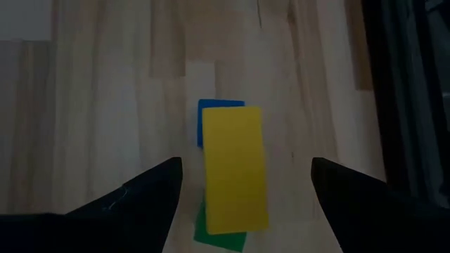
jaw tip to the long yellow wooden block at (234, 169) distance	0.3 in
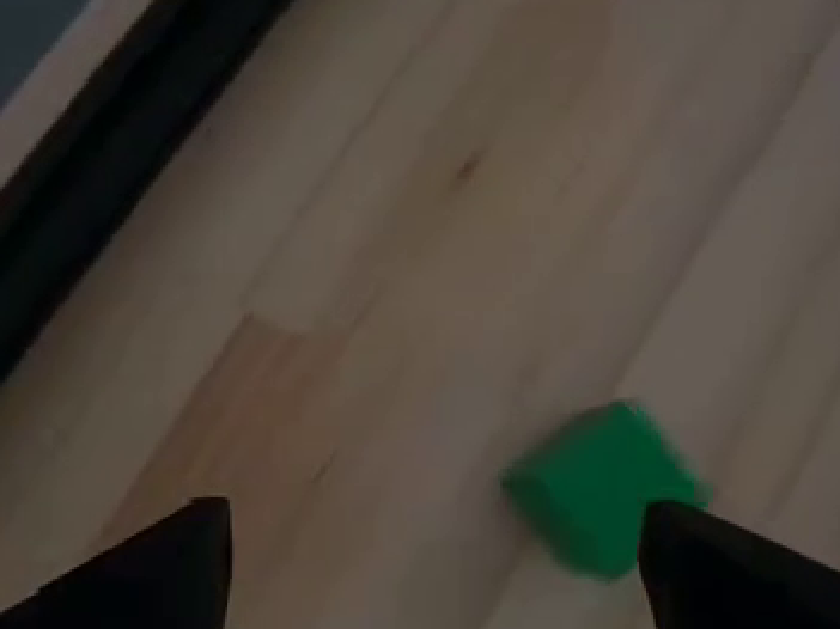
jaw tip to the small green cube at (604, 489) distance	2.8 in
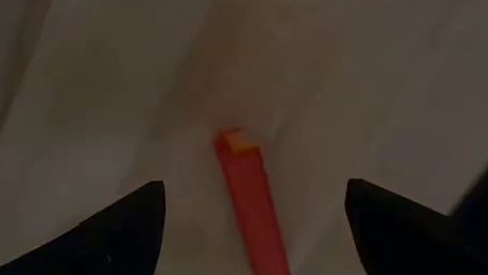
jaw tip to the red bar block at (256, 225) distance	0.7 in
